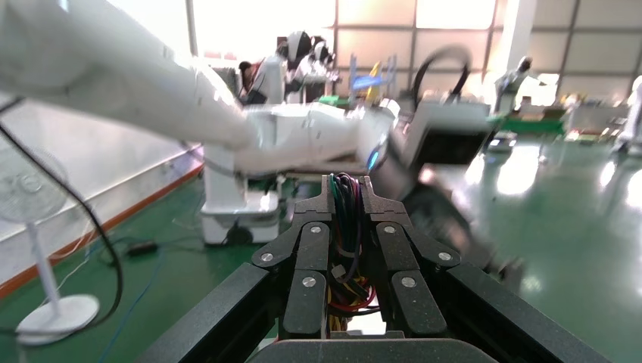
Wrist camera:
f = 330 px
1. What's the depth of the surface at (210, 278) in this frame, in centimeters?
approximately 227 cm
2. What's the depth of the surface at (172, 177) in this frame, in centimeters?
approximately 405 cm
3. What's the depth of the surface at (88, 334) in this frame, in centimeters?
approximately 178 cm
